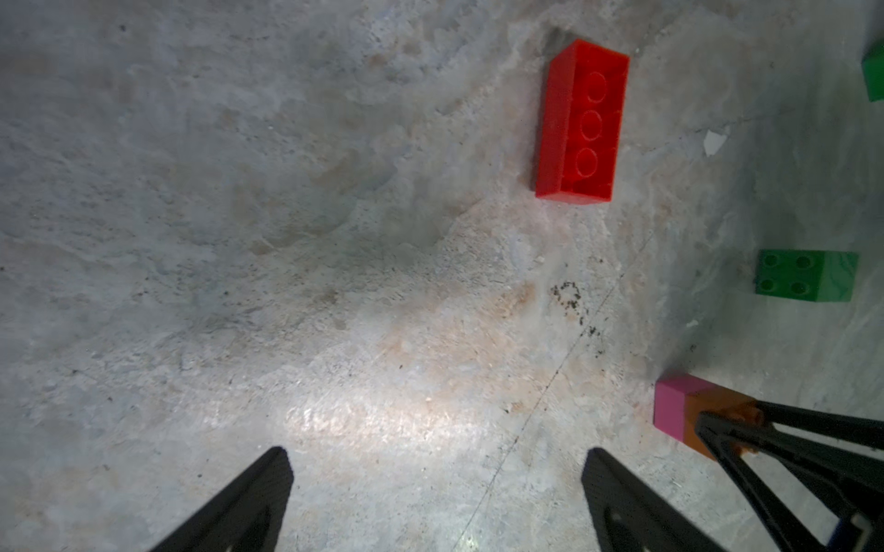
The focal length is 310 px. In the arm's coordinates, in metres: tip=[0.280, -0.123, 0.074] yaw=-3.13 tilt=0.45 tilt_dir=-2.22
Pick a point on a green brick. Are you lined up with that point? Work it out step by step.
Green brick: pixel (796, 274)
Spot straight below the gripper: (398, 370)
Offset right in the image ~ 0.270 m
Offset up in the image ~ 0.042 m
Image right, in the arm's axes = (cos(yaw), sin(yaw)) = (cos(-3.13), sin(-3.13)) = (-1.000, -0.012)
Image up, in the arm's axes = (-sin(yaw), cos(yaw)) = (0.012, -1.000)
Move = offset right * image right + offset up * image up = 0.270 * (-1.000, -0.012) + 0.042 * (0.012, -1.000) = (-0.269, -0.045) m
New position = tip + move = (0.280, -0.123) + (-0.269, -0.045) = (0.011, -0.168) m
Length of the move = sqrt((-0.269)**2 + (-0.045)**2) = 0.273 m
Lined up (within 0.02 m)? 0.273 >= 0.02, so no
